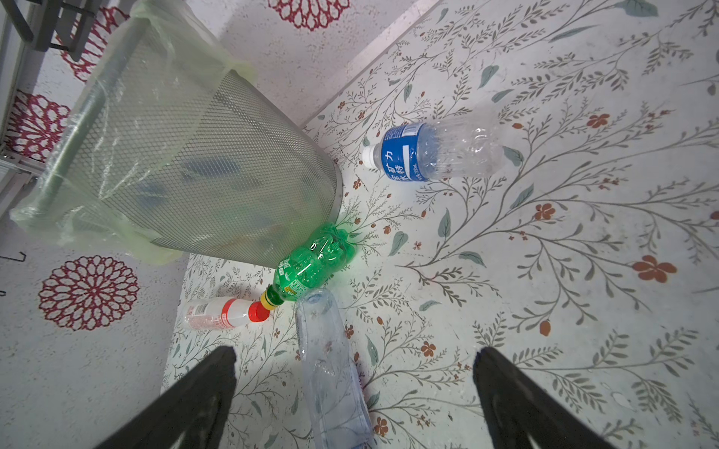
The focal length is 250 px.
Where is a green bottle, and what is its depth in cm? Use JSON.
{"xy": [325, 253], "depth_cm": 32.7}
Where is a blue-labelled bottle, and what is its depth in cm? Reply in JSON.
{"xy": [440, 148], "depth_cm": 26.9}
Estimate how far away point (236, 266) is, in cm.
55.3
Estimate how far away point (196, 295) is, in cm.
63.1
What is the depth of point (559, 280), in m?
0.21
